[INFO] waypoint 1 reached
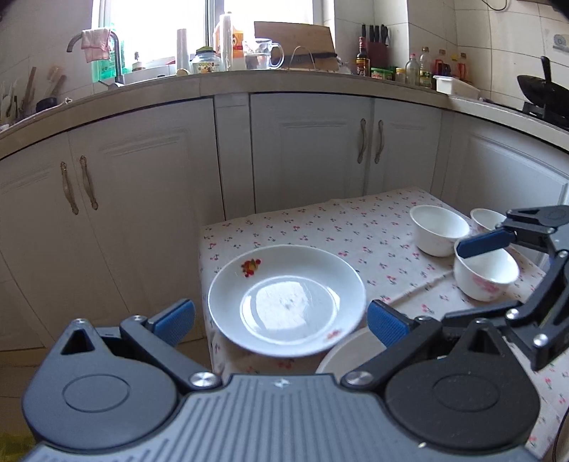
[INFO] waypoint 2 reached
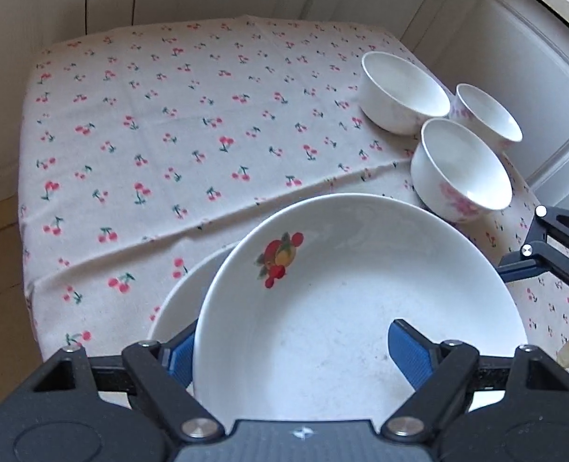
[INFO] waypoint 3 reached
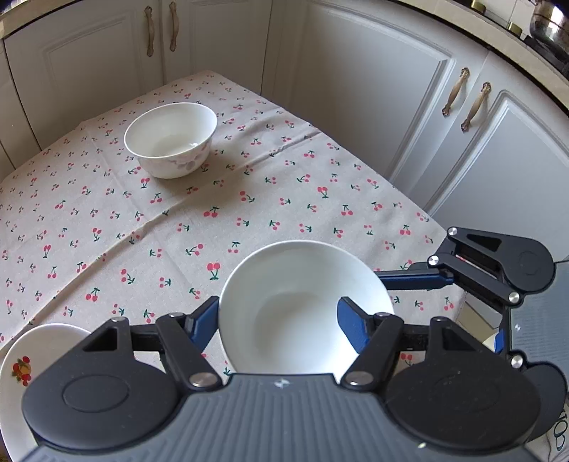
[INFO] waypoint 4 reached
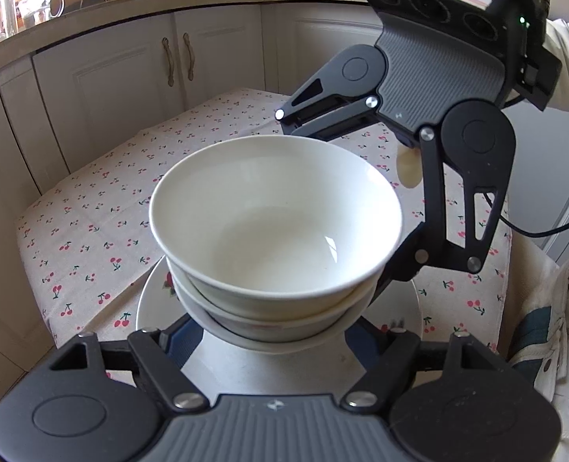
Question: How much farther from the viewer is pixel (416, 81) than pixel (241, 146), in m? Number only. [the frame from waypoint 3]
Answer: 0.174

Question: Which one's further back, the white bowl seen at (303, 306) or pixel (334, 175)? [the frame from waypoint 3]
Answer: pixel (334, 175)

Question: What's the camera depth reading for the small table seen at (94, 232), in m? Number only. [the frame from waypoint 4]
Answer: 0.287

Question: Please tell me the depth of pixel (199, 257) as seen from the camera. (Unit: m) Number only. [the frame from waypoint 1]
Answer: 0.418

